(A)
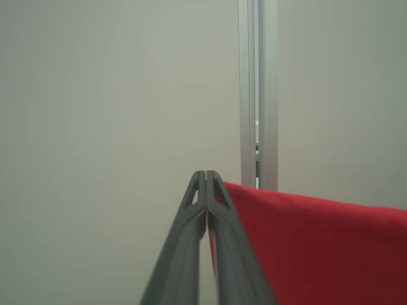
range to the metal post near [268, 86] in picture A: 39.8 cm
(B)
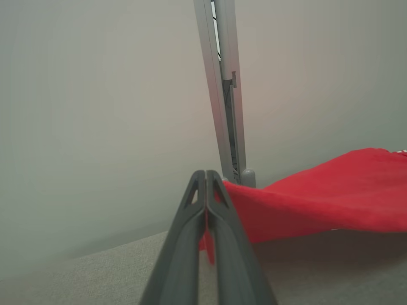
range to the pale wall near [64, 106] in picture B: 39.2 cm
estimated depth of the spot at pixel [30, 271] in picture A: 36.3 cm
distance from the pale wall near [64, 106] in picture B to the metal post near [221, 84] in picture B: 30.9 cm
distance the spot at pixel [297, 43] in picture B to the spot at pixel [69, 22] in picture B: 42.5 cm
